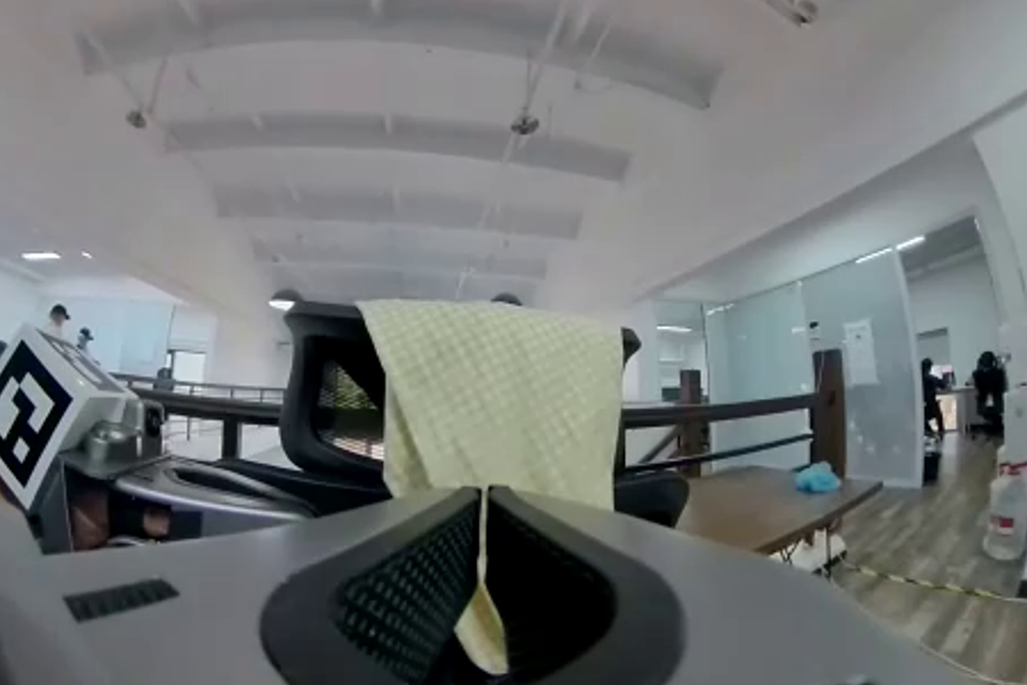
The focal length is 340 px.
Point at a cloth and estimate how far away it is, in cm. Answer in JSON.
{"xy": [498, 393], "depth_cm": 17.2}
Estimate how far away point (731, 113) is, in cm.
227.9
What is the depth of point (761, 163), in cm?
207.7
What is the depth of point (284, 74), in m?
2.384
